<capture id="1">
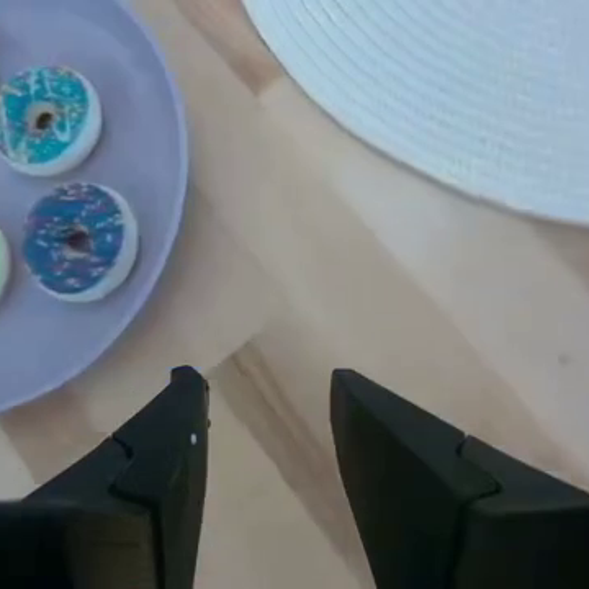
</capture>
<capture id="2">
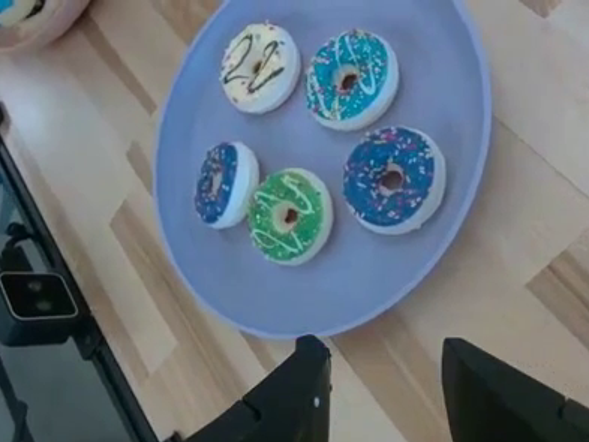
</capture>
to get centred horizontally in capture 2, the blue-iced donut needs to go left.
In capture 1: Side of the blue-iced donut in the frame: left.
